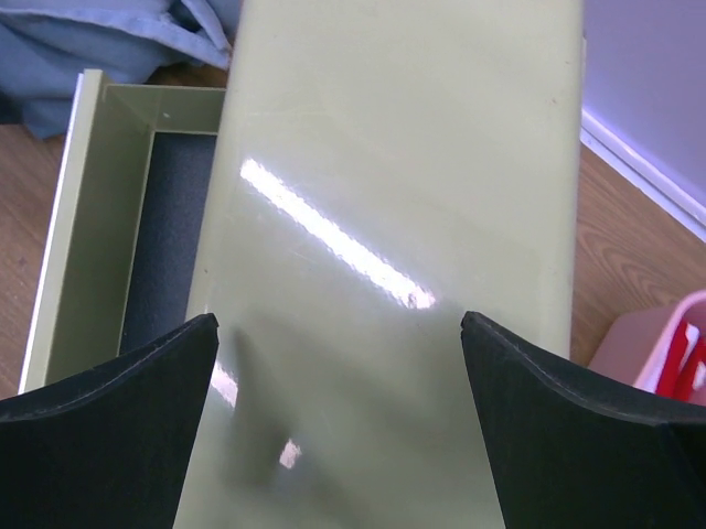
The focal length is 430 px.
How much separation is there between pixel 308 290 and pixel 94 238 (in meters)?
0.15

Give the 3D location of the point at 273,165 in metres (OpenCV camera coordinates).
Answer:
(-0.032, -0.039, 0.166)

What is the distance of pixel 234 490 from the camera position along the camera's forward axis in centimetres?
15.1

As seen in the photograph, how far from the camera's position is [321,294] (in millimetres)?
157

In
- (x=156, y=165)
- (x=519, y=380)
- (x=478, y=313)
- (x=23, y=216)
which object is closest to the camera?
(x=519, y=380)

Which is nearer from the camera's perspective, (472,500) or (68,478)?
(68,478)

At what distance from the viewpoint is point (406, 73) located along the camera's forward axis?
166 millimetres

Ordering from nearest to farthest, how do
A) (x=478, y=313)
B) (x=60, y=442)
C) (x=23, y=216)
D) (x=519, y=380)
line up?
(x=60, y=442), (x=519, y=380), (x=478, y=313), (x=23, y=216)

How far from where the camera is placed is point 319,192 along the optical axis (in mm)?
162

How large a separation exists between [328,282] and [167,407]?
0.224ft

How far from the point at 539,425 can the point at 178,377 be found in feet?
0.29

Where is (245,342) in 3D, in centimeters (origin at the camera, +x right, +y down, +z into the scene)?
(-4.0, 2.7, 15.8)

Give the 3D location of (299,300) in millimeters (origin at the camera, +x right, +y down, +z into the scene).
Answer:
(-21, 12, 158)

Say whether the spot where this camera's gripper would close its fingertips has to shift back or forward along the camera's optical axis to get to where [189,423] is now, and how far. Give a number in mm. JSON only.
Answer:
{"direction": "back", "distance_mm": 26}

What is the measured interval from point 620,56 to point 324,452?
0.35 meters

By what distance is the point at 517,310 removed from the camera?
0.15 meters

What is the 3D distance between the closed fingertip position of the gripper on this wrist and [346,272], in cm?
2.0

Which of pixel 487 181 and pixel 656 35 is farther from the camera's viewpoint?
pixel 656 35

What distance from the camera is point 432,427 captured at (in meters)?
0.15

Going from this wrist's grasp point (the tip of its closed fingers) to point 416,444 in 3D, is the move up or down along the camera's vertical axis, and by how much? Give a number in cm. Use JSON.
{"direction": "down", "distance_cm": 4.3}

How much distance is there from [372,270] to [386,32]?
3.72 inches

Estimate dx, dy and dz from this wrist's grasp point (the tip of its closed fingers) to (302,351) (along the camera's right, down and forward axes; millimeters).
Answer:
(-13, 11, 6)

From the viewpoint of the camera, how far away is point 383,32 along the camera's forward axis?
0.555 feet

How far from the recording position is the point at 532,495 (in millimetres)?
95

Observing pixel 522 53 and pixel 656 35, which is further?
pixel 656 35

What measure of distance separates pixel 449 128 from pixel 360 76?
0.133 ft

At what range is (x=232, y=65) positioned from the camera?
7.12 inches
